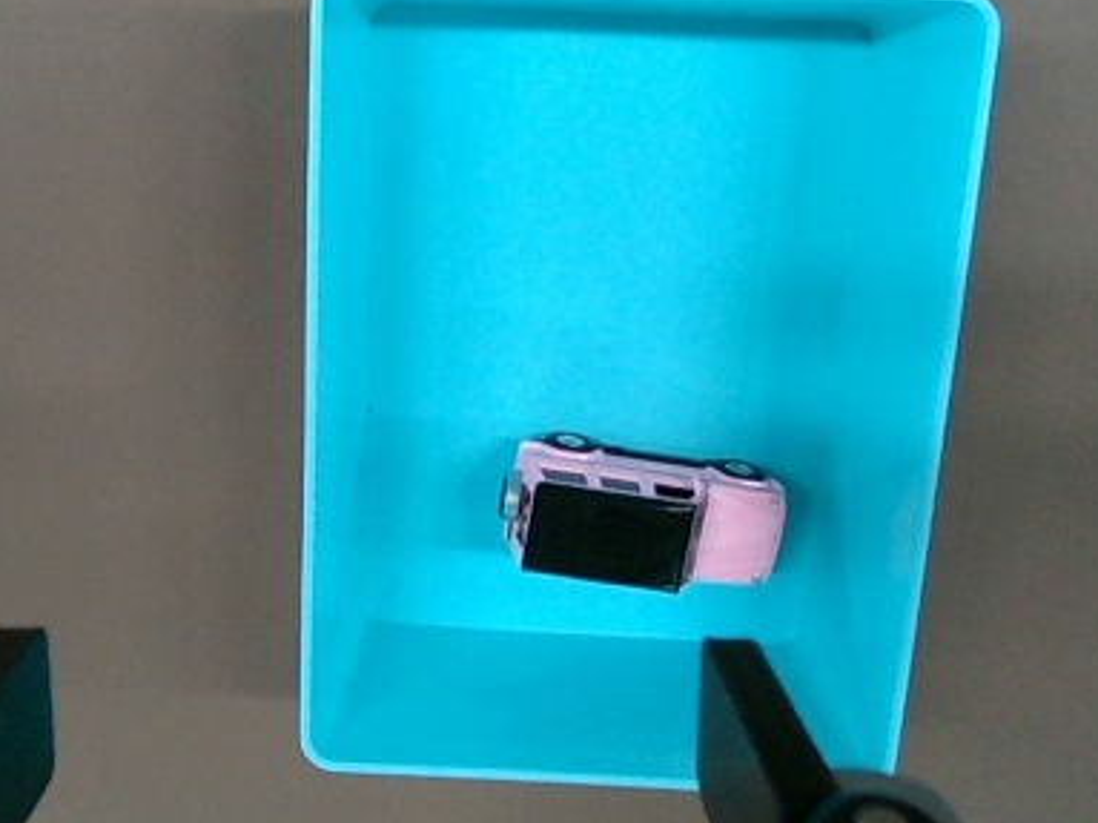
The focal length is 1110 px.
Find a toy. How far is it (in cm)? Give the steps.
Location: (600, 511)
Endpoints: (501, 494), (782, 537)
Size in the image = sqrt((782 - 501)**2 + (537 - 494)**2) = 284 px
Actual size ~ 12.7 cm
Distance = focal length * actual size / size in the image = 1110 * 12.7 / 284 = 49.6 cm
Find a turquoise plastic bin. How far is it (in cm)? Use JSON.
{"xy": [652, 210], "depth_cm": 49.8}
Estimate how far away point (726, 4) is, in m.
0.437
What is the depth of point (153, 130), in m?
0.497
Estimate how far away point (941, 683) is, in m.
0.540
